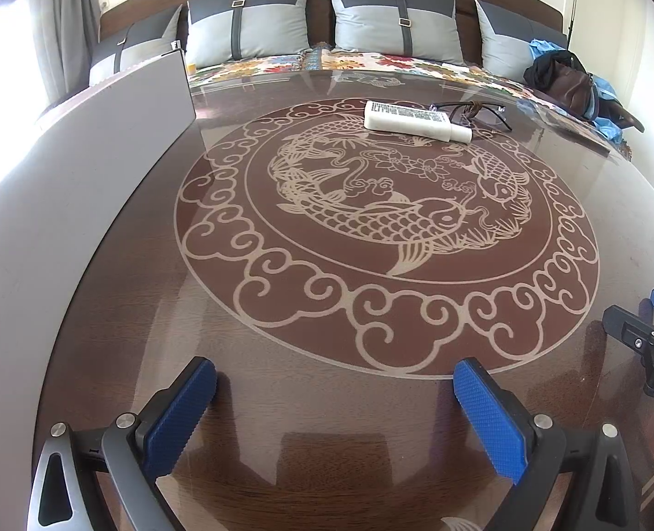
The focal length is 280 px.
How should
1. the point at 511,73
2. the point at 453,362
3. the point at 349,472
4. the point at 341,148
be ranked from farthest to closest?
the point at 511,73
the point at 341,148
the point at 453,362
the point at 349,472

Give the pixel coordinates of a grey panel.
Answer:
(87,154)

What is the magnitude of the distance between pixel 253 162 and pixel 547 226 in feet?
0.788

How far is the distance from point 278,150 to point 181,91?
16.6cm

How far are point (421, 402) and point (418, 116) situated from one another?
9.98 inches

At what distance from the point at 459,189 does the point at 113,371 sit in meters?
0.251

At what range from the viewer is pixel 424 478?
8.2cm

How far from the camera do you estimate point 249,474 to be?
0.085m

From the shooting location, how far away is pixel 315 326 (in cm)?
12.6

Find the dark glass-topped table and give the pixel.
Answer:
(340, 420)

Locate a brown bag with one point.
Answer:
[570, 82]

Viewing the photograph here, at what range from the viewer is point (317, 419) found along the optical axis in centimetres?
10.0

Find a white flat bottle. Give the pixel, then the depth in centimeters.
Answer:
[414, 120], 23.4 centimeters

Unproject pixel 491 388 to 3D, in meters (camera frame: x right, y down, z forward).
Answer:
(0.057, 0.042, 0.079)

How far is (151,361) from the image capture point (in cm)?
11.4

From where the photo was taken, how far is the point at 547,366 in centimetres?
10.5

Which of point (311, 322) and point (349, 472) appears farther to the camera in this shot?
point (311, 322)

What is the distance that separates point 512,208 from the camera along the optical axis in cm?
17.9

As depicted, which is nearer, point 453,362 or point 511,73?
point 453,362

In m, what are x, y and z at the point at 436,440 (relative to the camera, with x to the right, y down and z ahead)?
(0.044, 0.070, 0.091)

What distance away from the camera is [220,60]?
890 millimetres
